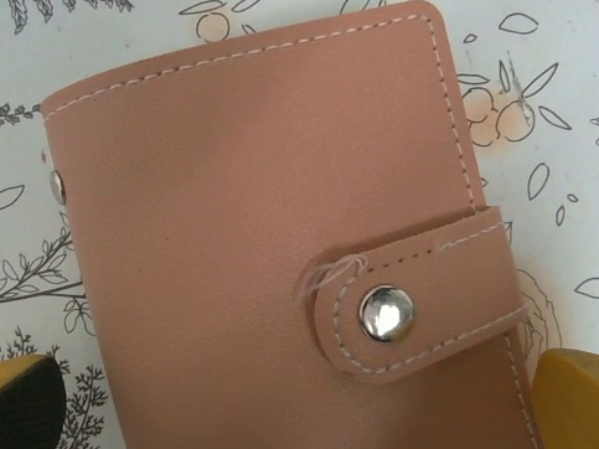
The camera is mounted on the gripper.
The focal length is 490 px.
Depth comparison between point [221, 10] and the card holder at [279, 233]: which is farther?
point [221, 10]
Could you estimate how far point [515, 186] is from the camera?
approx. 111 millimetres
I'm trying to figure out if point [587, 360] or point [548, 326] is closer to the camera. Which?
point [587, 360]
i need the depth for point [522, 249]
approx. 111 millimetres
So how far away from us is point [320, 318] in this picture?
approx. 77 millimetres
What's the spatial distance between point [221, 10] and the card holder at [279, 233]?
approx. 58 millimetres
